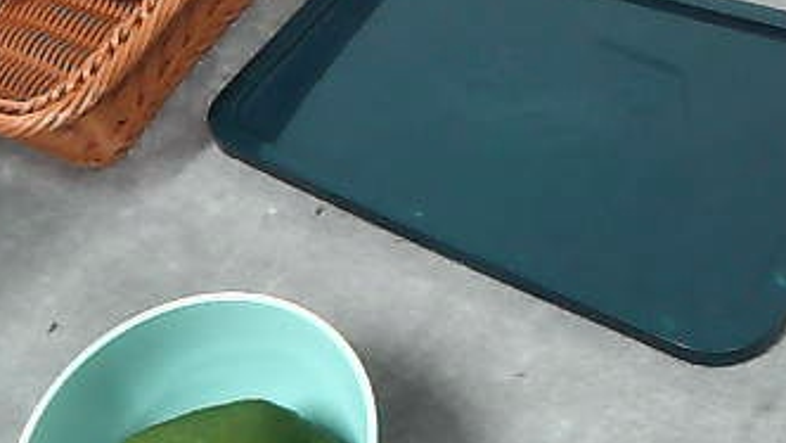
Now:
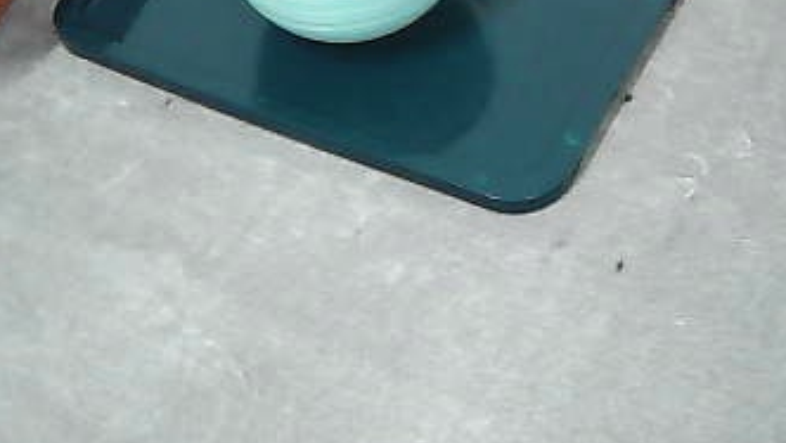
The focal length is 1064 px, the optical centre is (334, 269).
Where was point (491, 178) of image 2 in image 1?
[680, 322]
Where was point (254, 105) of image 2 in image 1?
[412, 219]
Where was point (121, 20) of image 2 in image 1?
[277, 119]
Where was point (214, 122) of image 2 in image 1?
[367, 235]
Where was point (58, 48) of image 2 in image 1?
[211, 147]
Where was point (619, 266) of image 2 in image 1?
out of view
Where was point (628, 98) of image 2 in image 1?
out of view
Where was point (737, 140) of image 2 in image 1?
out of view
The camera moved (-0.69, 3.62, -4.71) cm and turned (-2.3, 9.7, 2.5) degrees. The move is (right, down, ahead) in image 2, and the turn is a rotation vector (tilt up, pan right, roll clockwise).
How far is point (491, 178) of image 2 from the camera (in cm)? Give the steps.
Match in image 1: (680, 322)
Lens distortion: small
With the camera's turn undone = (680, 322) rotated by (2.3, -9.7, -2.5) degrees = (490, 267)
Parallax in y = 267 - 178 = 89 px
Pixels from centre = 267 - 269 = -2 px
Depth = (focal length * move down - pixels from centre * move ahead) / parallax = (1064 * 3.62 - (-2) * (-4.71)) / 89 = (3851.68 - 9.42) / 89 = 3842.26 / 89 = 43.2 cm
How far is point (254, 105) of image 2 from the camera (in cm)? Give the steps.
Match in image 1: (412, 219)
Lens distortion: small
With the camera's turn undone = (412, 219) rotated by (2.3, -9.7, -2.5) degrees = (228, 176)
Parallax in y = 176 - 105 = 71 px
Pixels from centre = 176 - 269 = -93 px
Depth = (focal length * move down - pixels from centre * move ahead) / parallax = (1064 * 3.62 - (-93) * (-4.71)) / 71 = (3851.68 - 438.03) / 71 = 3413.65 / 71 = 48.1 cm
